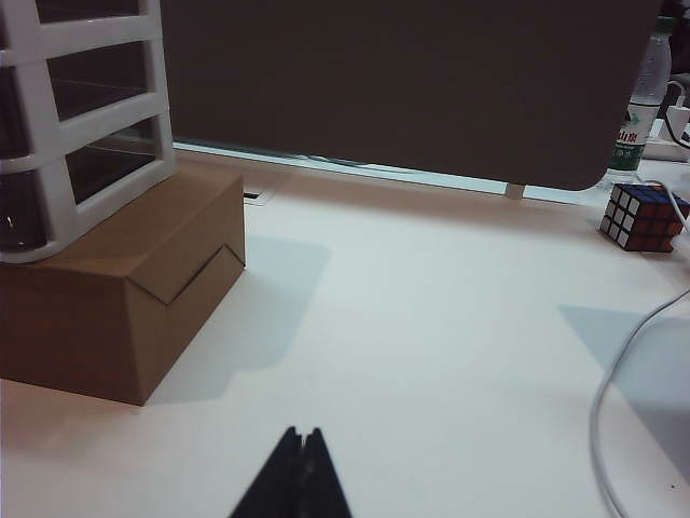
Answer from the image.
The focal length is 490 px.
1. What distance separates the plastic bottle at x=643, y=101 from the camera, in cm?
69.7 cm
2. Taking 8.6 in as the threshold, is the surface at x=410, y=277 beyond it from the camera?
yep
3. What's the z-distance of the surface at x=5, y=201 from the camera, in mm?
251 mm
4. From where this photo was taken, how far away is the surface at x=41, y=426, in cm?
28.2 cm
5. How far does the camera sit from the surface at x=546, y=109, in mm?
599 mm
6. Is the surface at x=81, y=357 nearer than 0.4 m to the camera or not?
yep
